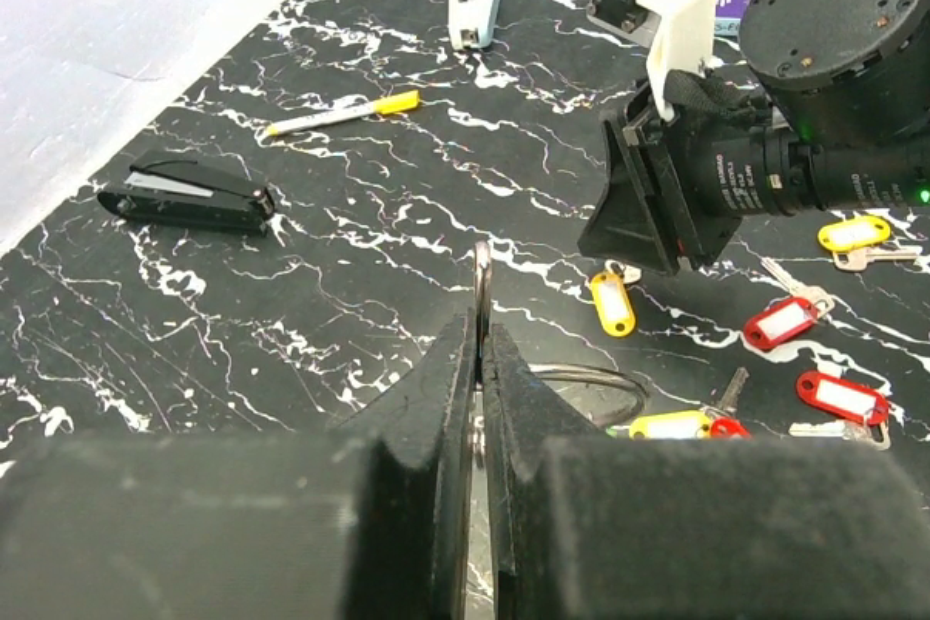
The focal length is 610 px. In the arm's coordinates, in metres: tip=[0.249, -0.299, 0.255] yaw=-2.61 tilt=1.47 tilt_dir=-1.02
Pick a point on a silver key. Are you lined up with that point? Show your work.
Silver key: pixel (813, 295)
Where the gripper would land if lowered straight down: (532, 519)
Error right in the image ~ 0.189 m
Error up in the image ~ 0.132 m
Image right, in the arm's axes = (cos(yaw), sin(yaw)) = (cos(-2.61), sin(-2.61)) = (-0.862, -0.507)
Image up, in the arm's axes = (-sin(yaw), cos(yaw)) = (0.507, -0.862)
Move = error right * image right + error up * image up = 0.189 * (-0.862, -0.507) + 0.132 * (0.507, -0.862) = (-0.096, -0.210) m
Goal = tip + move = (0.249, -0.299) + (-0.096, -0.210) = (0.153, -0.509) m
Distance to move = sqrt((-0.096)**2 + (-0.210)**2) = 0.231 m
Lined up (within 0.02 m)? 0.231 >= 0.02, so no
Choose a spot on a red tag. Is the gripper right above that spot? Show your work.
Red tag: pixel (855, 403)
Where the gripper would land if lowered straight down: (532, 519)
Error right in the image ~ 0.191 m
Error up in the image ~ 0.058 m
Image right, in the arm's axes = (cos(yaw), sin(yaw)) = (cos(-2.61), sin(-2.61)) = (-0.862, -0.507)
Image up, in the arm's axes = (-sin(yaw), cos(yaw)) = (0.507, -0.862)
Move = error right * image right + error up * image up = 0.191 * (-0.862, -0.507) + 0.058 * (0.507, -0.862) = (-0.135, -0.147) m
Goal = tip + move = (0.249, -0.299) + (-0.135, -0.147) = (0.114, -0.446) m
Distance to move = sqrt((-0.135)**2 + (-0.147)**2) = 0.200 m
Lined up (within 0.02 m)? 0.200 >= 0.02, so no
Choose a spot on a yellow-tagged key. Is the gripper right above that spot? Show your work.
Yellow-tagged key: pixel (849, 235)
Where the gripper would land if lowered straight down: (532, 519)
Error right in the image ~ 0.222 m
Error up in the image ~ 0.174 m
Image right, in the arm's axes = (cos(yaw), sin(yaw)) = (cos(-2.61), sin(-2.61)) = (-0.862, -0.507)
Image up, in the arm's axes = (-sin(yaw), cos(yaw)) = (0.507, -0.862)
Move = error right * image right + error up * image up = 0.222 * (-0.862, -0.507) + 0.174 * (0.507, -0.862) = (-0.103, -0.263) m
Goal = tip + move = (0.249, -0.299) + (-0.103, -0.263) = (0.146, -0.562) m
Distance to move = sqrt((-0.103)**2 + (-0.263)**2) = 0.282 m
Lined up (within 0.02 m)? 0.282 >= 0.02, so no
